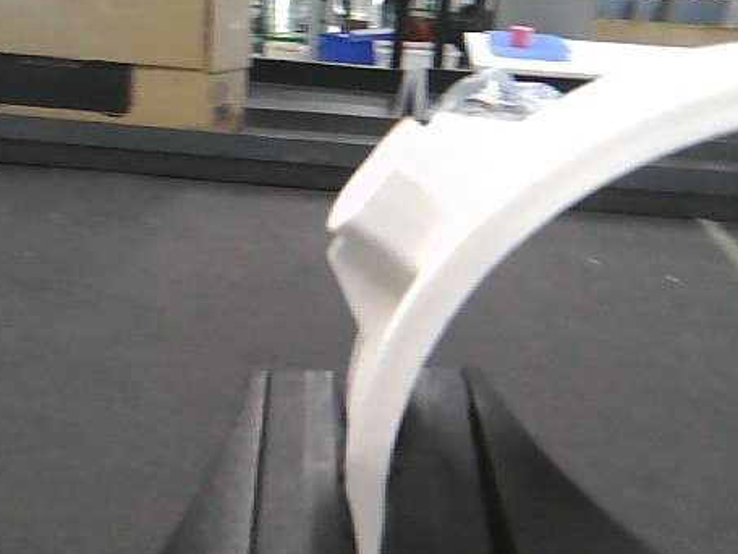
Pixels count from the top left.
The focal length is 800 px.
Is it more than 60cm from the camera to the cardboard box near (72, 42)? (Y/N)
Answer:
Y
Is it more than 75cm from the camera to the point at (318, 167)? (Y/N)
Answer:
Y
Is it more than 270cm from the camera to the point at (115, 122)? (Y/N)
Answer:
N
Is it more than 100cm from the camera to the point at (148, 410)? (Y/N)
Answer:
N
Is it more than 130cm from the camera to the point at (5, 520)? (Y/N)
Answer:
N
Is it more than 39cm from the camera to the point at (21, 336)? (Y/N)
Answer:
Y
